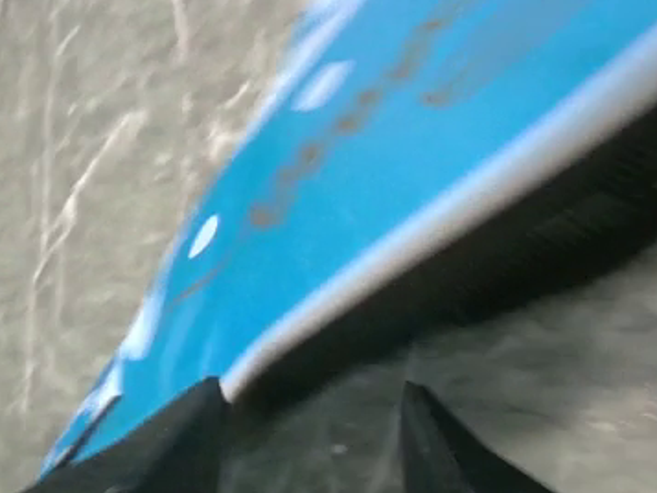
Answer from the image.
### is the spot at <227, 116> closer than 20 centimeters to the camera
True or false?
false

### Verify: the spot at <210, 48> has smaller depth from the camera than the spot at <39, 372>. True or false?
true

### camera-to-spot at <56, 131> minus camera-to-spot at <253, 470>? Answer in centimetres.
about 7.9 centimeters

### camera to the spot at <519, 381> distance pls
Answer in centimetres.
about 28.8 centimeters

